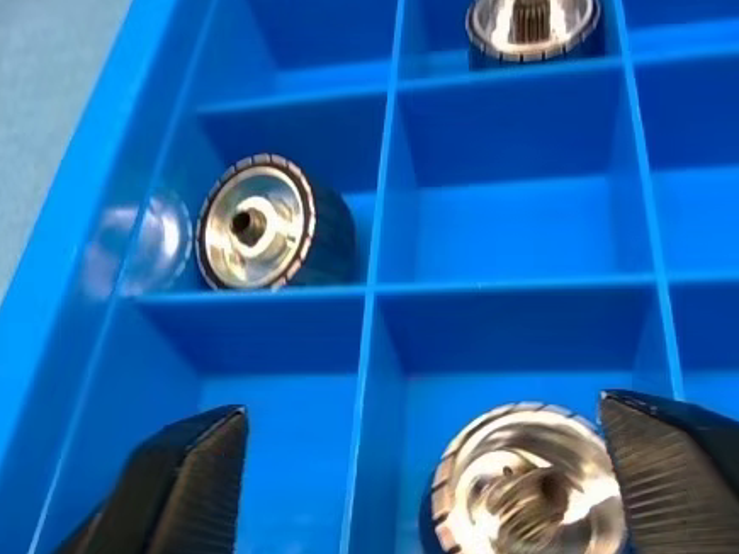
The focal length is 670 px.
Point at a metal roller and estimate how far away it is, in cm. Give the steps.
Location: (276, 230)
Endpoints: (199, 221), (352, 221)
Size in the image = 352 - 199 = 153 px
Real size ~ 3.7 cm
Depth = focal length * real size / size in the image = 670 * 3.7 / 153 = 16.2 cm
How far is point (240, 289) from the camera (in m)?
0.154
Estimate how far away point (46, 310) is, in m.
0.119
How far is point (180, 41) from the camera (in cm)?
16.8
